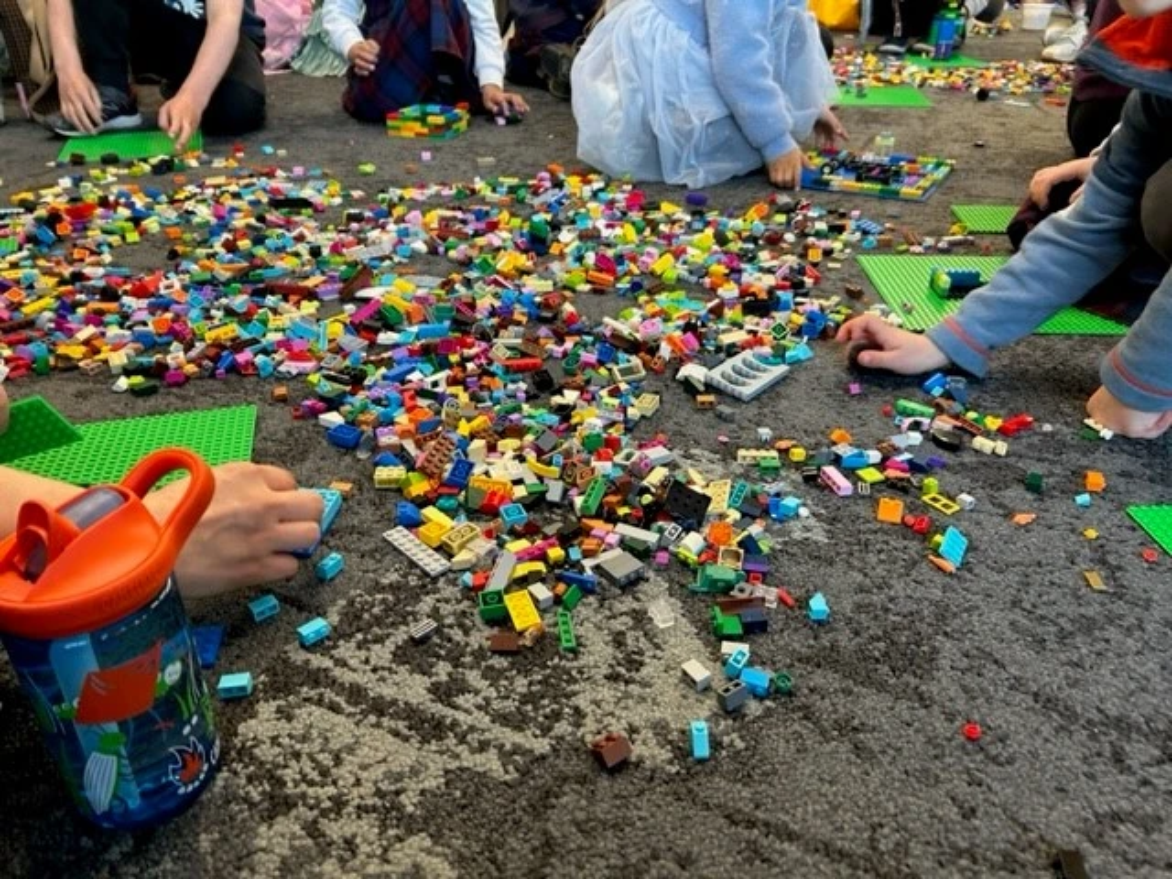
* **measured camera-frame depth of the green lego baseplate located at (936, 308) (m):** 1.50
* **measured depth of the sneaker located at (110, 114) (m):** 2.09
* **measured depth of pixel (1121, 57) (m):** 1.25
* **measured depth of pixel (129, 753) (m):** 0.94
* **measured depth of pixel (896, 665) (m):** 1.08
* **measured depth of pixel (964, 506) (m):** 1.21
